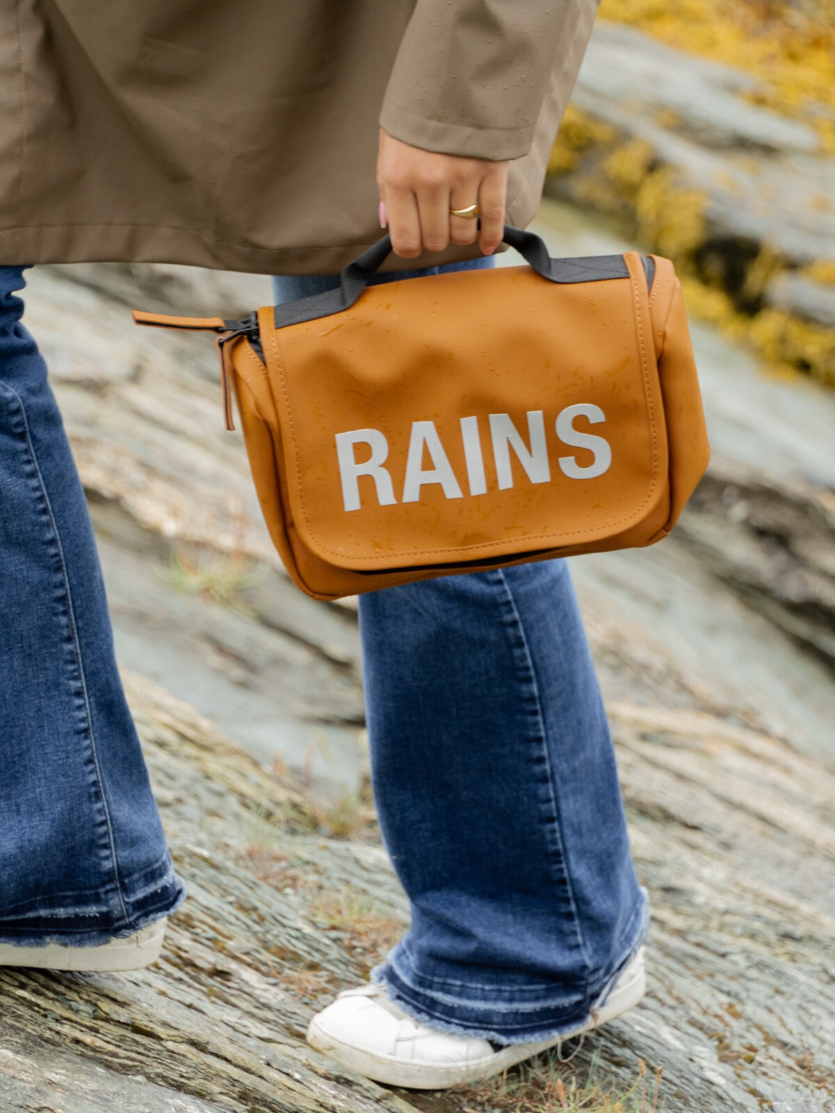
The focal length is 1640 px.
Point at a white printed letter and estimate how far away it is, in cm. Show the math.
Location: (363, 467)
Edges: (356, 428), (381, 506)
Apparent size = sqrt((381 - 356)^2 + (506 - 428)^2) = 82 px
Real size ≈ 4.9 cm
Depth = focal length * real size / apparent size = 1640 * 4.9 / 82 = 98.0 cm
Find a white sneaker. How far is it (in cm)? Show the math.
Location: (428, 1047)
Edges: (311, 1044), (638, 1001)
Apparent size = sqrt((638 - 311)^2 + (1044 - 1001)^2) = 330 px
Real size ≈ 22.4 cm
Depth = focal length * real size / apparent size = 1640 * 22.4 / 330 = 111.3 cm
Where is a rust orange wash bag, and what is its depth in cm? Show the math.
Location: (467, 414)
Edges: (245, 441), (695, 392)
Apparent size = sqrt((695 - 245)^2 + (441 - 392)^2) = 453 px
Real size ≈ 27.4 cm
Depth = focal length * real size / apparent size = 1640 * 27.4 / 453 = 99.2 cm
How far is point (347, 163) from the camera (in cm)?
96.8
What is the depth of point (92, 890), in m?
1.012
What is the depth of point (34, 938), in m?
1.023
